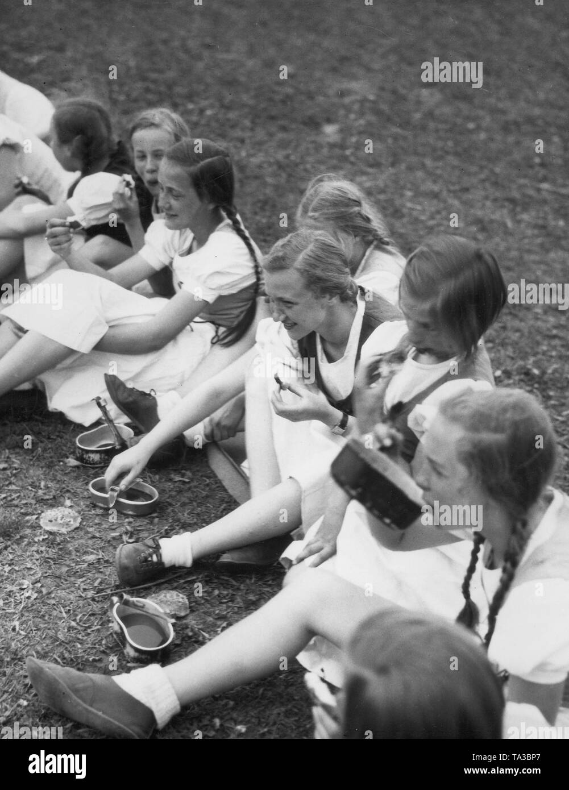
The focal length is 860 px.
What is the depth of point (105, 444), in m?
3.23
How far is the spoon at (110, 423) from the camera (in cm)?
319.9
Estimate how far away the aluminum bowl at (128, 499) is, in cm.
296.1
